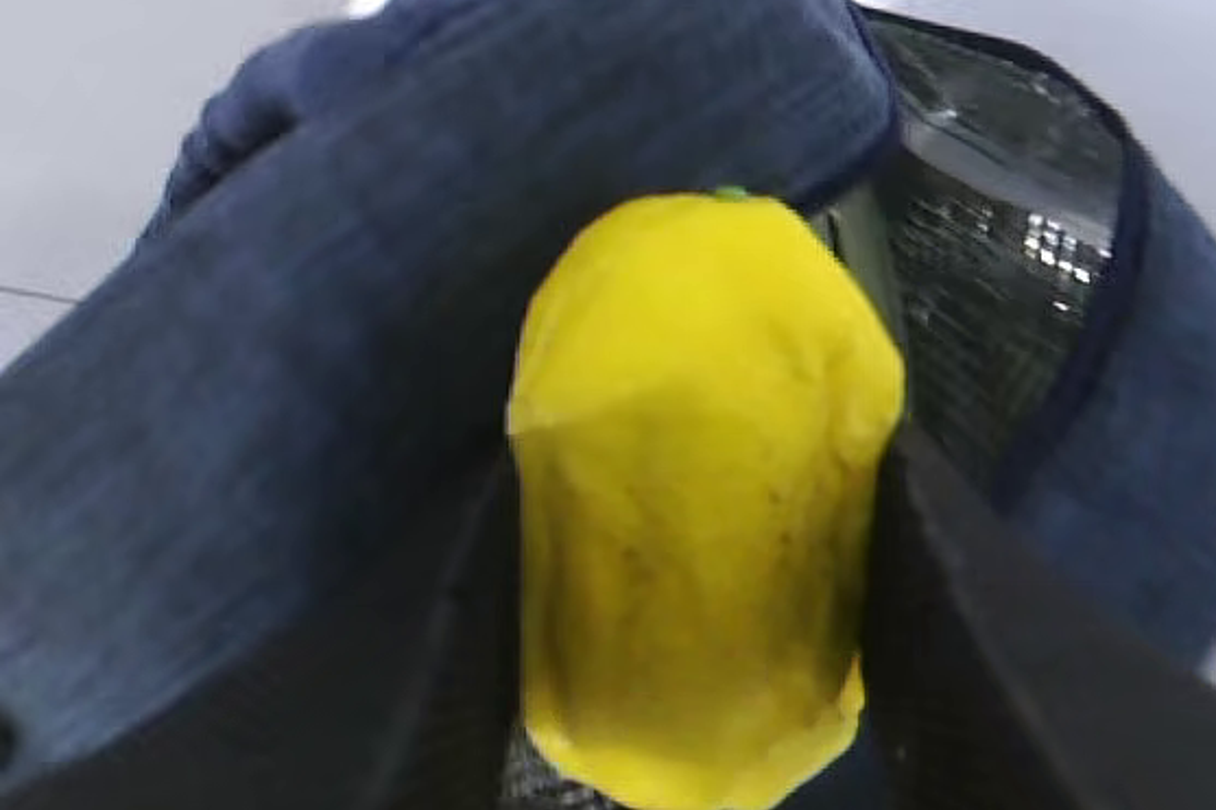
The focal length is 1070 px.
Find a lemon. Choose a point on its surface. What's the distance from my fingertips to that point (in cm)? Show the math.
Where the fingertips would meet: at (693, 492), depth ≈ 12.1 cm
Lemon: at (706, 400), depth ≈ 9.9 cm
Forward = object depth - fingertip depth = 9.9 - 12.1 = -2.2 cm
Right of the fingertips ≈ 0.1 cm
Down from the fingertips ≈ -1.3 cm
Distance = √(forward² + right² + down²) = √((-2.2)² + 0.1² + (-1.3)²) = 2.6 cm
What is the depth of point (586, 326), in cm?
10.2
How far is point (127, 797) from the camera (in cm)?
5.8
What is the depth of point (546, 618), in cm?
10.4
